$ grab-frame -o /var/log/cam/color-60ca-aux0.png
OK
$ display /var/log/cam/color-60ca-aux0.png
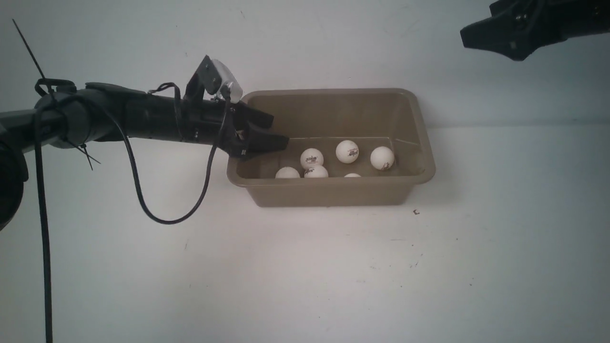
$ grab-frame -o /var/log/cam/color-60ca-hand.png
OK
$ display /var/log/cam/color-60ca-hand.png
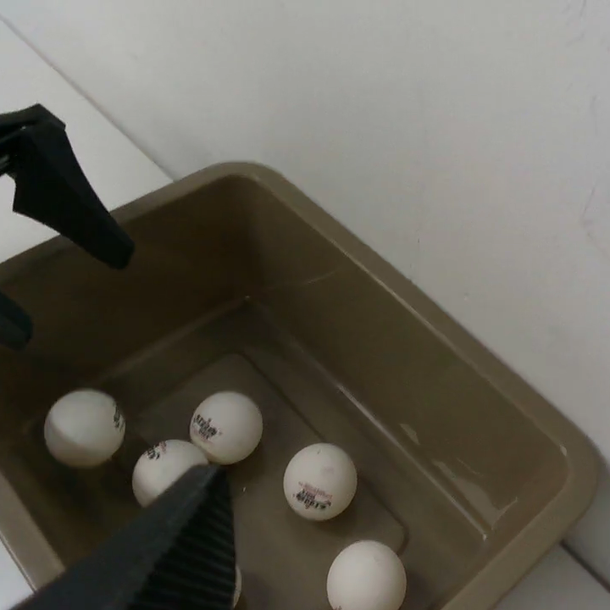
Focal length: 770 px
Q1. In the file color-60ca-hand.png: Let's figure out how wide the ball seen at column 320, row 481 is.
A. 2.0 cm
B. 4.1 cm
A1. B

